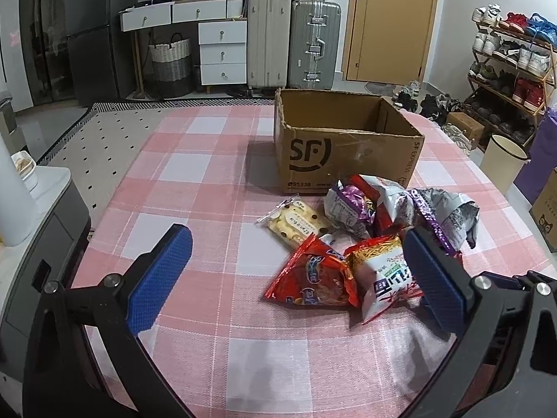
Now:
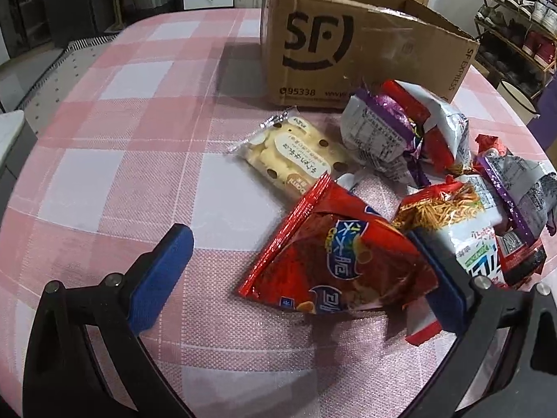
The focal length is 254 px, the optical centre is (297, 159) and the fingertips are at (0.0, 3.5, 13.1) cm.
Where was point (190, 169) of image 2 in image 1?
[234, 232]
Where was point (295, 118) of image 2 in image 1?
[297, 202]
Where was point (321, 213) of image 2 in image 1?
[307, 254]
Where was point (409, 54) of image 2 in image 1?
[370, 155]
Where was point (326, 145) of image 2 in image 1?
[316, 218]
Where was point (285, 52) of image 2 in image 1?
[290, 162]
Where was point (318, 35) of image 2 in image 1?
[310, 151]
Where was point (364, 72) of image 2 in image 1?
[340, 169]
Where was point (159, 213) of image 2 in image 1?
[215, 256]
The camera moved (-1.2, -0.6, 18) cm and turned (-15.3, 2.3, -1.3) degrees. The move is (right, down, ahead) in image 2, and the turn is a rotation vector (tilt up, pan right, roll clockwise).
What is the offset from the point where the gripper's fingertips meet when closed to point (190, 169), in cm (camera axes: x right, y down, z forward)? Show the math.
In image 1: (234, 232)
Lens distortion: too large to triangulate
Depth ≈ 18.9 cm
Right of the camera ≈ -8.4 cm
Down from the camera ≈ 0.8 cm
From the fingertips = (right, down, depth) - fingertips = (-8.4, 0.8, 18.9) - (0.0, 3.5, 13.1) = (-8.4, -2.7, 5.8) cm
Between the fingers? no
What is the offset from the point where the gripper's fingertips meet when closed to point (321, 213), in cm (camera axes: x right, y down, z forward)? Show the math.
In image 1: (307, 254)
Lens distortion: too large to triangulate
Depth ≈ 13.1 cm
Right of the camera = (x - centre x) * depth / focal length = (321 - 297) * 13.1 / 254 = 1.2 cm
Down from the camera = (y - centre y) * depth / focal length = (213 - 159) * 13.1 / 254 = 2.8 cm
From the fingertips = (right, down, depth) - fingertips = (1.2, 2.8, 13.1) - (0.0, 3.5, 13.1) = (1.2, -0.7, 0.0) cm
Between the fingers? yes
